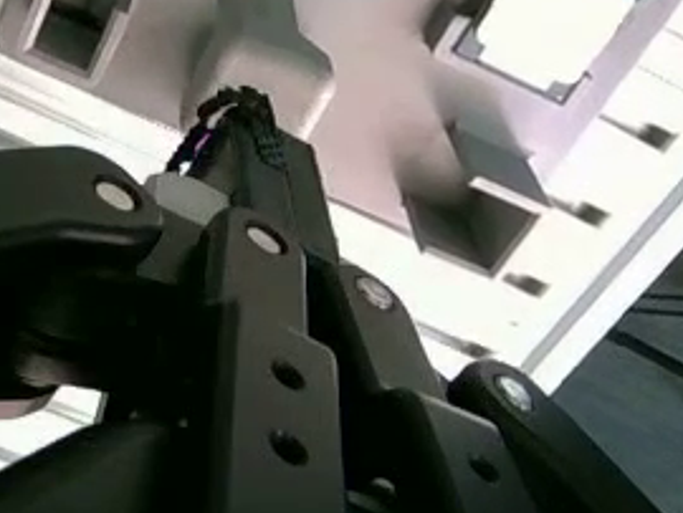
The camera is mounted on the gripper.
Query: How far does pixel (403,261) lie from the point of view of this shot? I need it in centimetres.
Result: The camera is 43.7 centimetres from pixel (403,261).
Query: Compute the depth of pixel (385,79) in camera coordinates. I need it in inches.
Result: Maybe 15.1 inches.
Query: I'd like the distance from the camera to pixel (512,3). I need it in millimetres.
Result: Estimated at 355 millimetres.
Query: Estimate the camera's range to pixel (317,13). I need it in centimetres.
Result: I'd say 36.5 centimetres.
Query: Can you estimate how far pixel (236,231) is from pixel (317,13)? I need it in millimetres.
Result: They're about 251 millimetres apart.
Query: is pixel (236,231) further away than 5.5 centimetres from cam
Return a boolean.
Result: True
